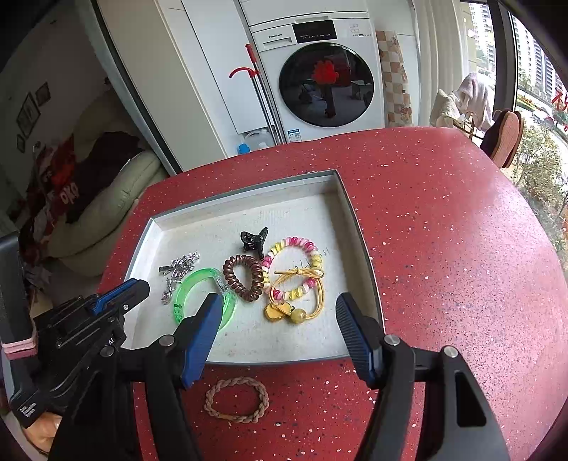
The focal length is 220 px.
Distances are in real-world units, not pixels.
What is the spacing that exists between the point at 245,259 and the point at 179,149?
0.939 metres

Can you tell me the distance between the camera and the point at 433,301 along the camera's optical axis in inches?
6.37

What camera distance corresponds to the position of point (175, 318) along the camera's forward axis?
20.9 centimetres

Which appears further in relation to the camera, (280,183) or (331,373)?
(280,183)

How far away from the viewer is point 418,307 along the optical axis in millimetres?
165

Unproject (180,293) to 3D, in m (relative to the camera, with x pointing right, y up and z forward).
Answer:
(-0.112, -0.059, 0.229)

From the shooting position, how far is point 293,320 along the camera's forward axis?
0.182 m

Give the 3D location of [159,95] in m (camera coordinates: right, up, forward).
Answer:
(-0.507, 0.633, 0.677)

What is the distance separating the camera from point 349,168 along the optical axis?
0.305 metres

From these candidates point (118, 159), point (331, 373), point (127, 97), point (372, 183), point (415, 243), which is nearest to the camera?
point (331, 373)

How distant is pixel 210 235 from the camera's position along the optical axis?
0.950ft

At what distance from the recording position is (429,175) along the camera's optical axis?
0.838 feet

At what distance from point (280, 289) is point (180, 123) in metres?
0.934

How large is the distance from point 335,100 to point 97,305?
1231 mm

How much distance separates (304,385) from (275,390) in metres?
0.026

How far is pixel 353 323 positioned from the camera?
89 millimetres

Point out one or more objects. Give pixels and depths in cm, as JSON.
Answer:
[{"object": "red counter", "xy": [443, 248], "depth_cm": 18.8}, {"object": "grey tray", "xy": [341, 230], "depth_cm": 23.5}]
